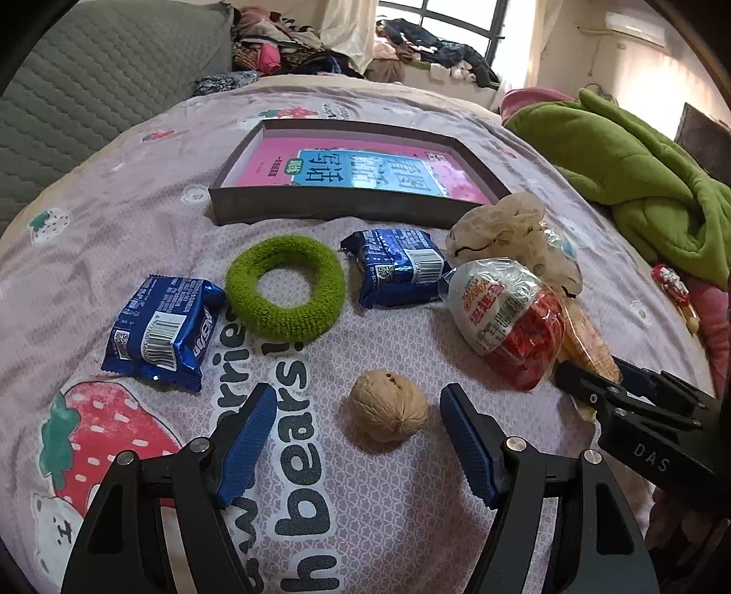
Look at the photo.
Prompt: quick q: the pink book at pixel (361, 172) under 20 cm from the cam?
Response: no

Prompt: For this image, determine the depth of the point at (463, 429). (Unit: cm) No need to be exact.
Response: 9 cm

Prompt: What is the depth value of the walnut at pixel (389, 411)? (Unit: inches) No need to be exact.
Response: 4 in

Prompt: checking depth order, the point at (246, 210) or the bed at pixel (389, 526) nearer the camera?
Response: the bed at pixel (389, 526)

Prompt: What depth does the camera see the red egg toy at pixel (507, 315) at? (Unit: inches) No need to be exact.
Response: 5 in

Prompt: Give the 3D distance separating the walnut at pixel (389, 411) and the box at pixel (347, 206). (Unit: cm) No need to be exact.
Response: 18 cm

